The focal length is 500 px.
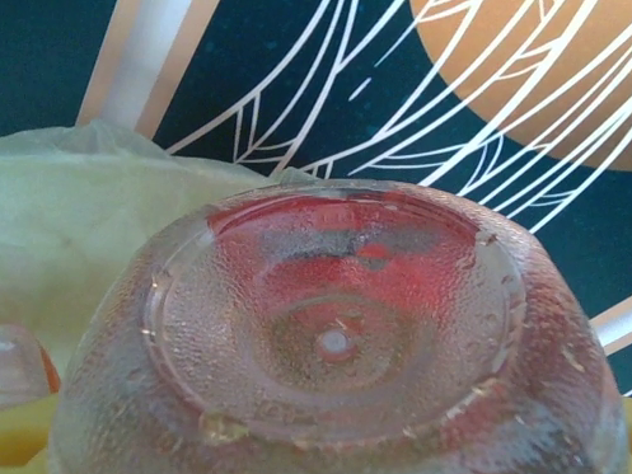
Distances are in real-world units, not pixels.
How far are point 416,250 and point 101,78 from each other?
0.798 feet

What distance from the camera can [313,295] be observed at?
0.254 ft

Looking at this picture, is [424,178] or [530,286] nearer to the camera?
[530,286]

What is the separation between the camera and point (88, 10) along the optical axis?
0.241m

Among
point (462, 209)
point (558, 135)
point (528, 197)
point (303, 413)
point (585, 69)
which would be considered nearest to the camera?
point (303, 413)

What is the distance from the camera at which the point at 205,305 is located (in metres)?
0.074

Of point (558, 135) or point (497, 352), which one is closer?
point (497, 352)

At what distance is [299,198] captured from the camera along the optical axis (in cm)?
8.7

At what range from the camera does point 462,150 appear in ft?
0.876

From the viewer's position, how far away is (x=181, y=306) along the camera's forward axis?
73mm

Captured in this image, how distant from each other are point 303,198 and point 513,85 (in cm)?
19.2

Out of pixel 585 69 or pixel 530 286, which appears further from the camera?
pixel 585 69

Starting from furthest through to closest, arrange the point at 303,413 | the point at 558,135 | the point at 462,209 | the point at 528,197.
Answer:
the point at 528,197 → the point at 558,135 → the point at 462,209 → the point at 303,413

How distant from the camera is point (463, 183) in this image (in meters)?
0.281

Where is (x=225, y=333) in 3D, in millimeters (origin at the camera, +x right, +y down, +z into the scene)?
(-13, 13, 72)

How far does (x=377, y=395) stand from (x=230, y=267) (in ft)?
0.099

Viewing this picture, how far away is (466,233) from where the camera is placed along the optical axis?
79mm

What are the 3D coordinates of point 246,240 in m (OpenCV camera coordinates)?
(-0.011, 0.001, 0.082)

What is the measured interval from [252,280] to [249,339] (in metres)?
0.010

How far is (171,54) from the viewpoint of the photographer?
0.251 metres

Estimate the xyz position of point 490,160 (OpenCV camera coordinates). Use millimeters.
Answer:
(95, -41, 268)

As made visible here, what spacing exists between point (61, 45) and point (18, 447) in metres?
0.240
